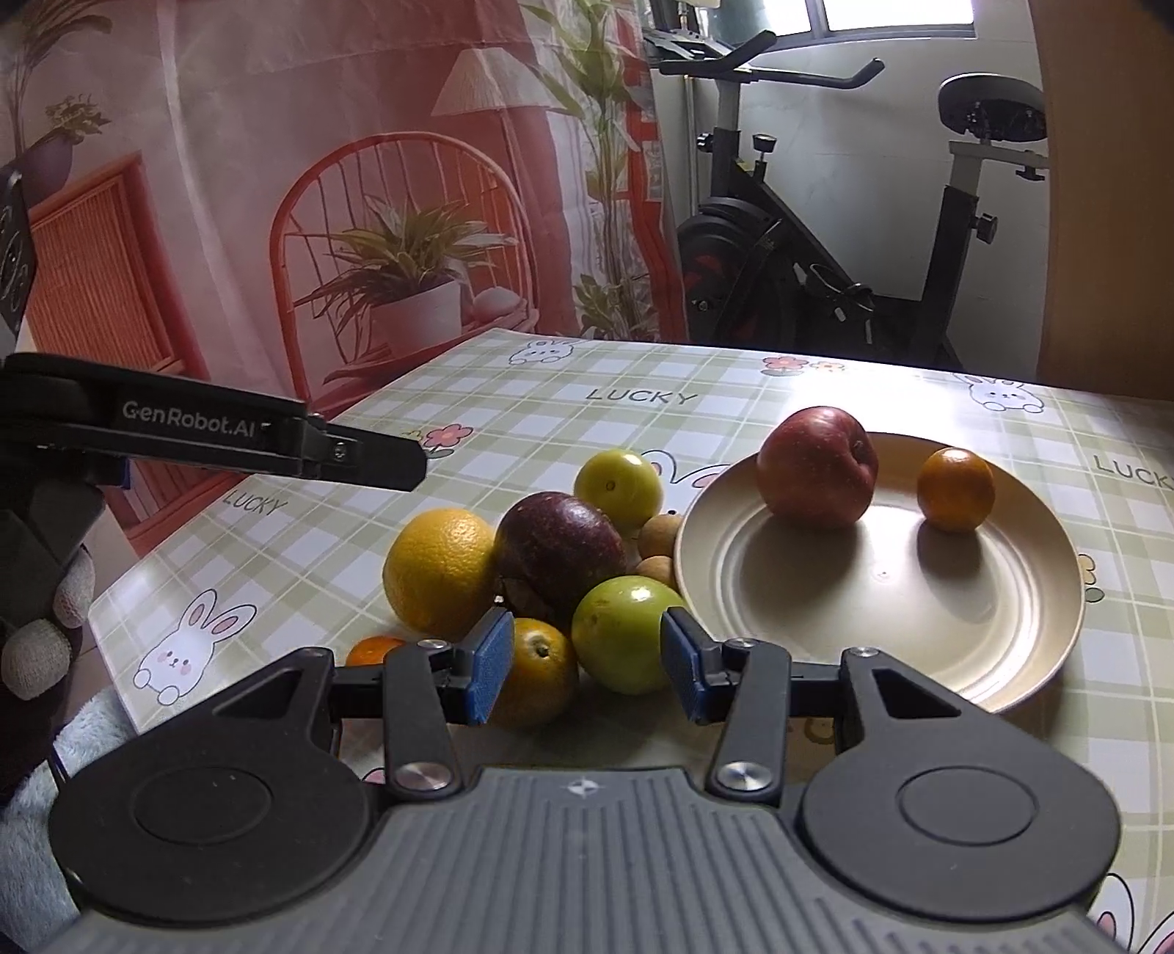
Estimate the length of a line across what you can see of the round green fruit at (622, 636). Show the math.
Physical size ≈ 4.4 cm
Opposite edges: (612, 690), (635, 576)
Apparent size = √((635 - 612)² + (690 - 576)²) = 116 px
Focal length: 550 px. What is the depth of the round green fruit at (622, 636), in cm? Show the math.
Distance = focal length × physical size / apparent size = 550 × 4.4 / 116 = 20.9 cm
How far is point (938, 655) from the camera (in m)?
0.18
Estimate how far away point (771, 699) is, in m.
0.08
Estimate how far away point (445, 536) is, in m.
0.24
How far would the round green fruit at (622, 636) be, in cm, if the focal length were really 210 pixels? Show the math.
Distance = focal length × physical size / apparent size = 210 × 4.4 / 116 = 8.0 cm
